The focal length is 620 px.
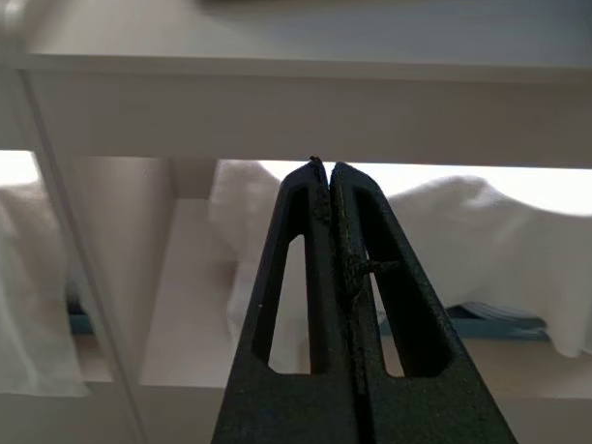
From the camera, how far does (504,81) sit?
45.7 cm

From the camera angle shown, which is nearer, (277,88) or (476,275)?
(277,88)

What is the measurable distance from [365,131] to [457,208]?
0.901 feet

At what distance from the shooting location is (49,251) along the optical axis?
771mm

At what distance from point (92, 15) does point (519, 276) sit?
21.94 inches

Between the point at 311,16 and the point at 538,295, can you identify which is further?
the point at 538,295

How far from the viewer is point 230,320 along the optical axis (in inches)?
33.58

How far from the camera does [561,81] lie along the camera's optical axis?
458 mm

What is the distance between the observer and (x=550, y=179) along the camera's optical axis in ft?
2.371

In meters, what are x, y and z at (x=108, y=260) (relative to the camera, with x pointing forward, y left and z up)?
(0.665, 0.199, -0.041)

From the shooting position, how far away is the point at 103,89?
0.468 m

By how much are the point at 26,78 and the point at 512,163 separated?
0.387 m

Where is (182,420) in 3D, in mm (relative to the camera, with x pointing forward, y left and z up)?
(880, 159, -276)

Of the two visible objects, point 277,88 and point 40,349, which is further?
point 40,349

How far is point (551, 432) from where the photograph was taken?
0.888 m

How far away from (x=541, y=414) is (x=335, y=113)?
0.582 meters

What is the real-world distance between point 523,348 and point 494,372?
0.191 feet

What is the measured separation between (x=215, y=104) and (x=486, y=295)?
1.571 ft

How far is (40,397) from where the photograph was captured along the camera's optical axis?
0.840 m

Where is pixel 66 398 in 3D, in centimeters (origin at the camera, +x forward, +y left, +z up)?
(83.8, 30.8, -23.6)

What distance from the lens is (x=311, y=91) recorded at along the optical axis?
0.464 meters
